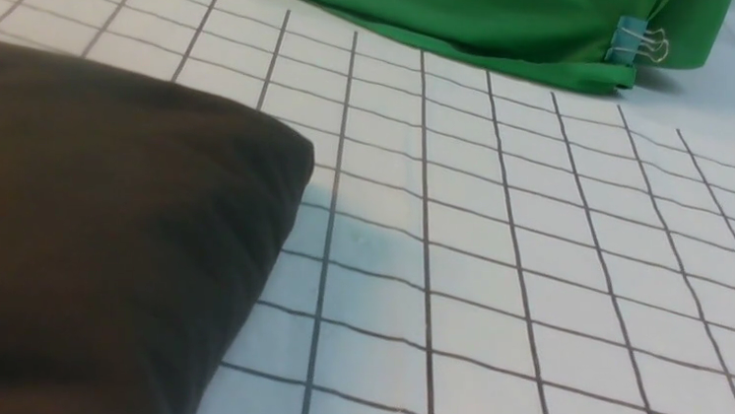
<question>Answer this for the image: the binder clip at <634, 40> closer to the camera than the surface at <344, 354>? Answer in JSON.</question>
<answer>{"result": false}</answer>
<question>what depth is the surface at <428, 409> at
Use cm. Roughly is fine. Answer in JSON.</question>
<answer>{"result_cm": 34}</answer>
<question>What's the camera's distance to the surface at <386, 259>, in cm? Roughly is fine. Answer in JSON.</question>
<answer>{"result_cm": 42}</answer>
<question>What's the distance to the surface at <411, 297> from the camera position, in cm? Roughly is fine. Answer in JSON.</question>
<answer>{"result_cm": 40}</answer>
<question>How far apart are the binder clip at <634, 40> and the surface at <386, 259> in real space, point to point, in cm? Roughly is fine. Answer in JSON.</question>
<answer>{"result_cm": 33}</answer>
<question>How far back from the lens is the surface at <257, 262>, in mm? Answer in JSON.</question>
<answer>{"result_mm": 335}</answer>
